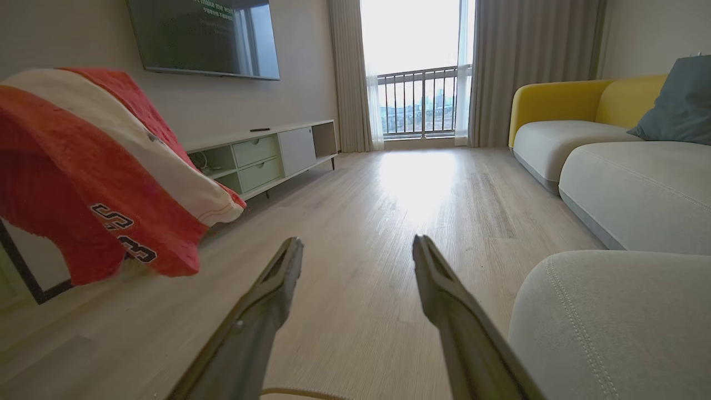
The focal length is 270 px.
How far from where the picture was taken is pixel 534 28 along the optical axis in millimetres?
2773

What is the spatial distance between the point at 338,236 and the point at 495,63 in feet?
9.26

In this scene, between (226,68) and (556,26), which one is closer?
(226,68)

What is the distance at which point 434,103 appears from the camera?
340.5 centimetres

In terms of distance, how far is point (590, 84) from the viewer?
6.876 ft

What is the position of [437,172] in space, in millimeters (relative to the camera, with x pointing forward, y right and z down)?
(2320, 697, -230)

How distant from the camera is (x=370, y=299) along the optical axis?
91.7 centimetres

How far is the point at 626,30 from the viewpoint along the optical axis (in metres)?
2.21

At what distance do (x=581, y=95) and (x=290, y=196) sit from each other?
2426mm

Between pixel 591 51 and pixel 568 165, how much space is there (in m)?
2.32

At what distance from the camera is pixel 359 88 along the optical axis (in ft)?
11.16

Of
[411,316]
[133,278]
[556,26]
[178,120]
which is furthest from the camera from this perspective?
[556,26]

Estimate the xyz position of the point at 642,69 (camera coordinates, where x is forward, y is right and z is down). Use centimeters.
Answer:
(202.4, 223.5, -101.3)

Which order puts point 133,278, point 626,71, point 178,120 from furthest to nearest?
point 626,71, point 178,120, point 133,278

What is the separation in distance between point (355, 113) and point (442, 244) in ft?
8.76

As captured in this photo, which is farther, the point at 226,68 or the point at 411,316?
the point at 226,68

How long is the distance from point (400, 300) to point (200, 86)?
1701mm

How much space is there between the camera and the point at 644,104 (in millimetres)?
1555

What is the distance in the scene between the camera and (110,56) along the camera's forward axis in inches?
48.52

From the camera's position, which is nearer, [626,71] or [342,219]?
[342,219]

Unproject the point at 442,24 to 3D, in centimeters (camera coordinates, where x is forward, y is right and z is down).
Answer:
(309.4, 99.9, -199.1)

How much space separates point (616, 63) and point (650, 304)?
3.18 m

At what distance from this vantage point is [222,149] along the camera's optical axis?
1521mm
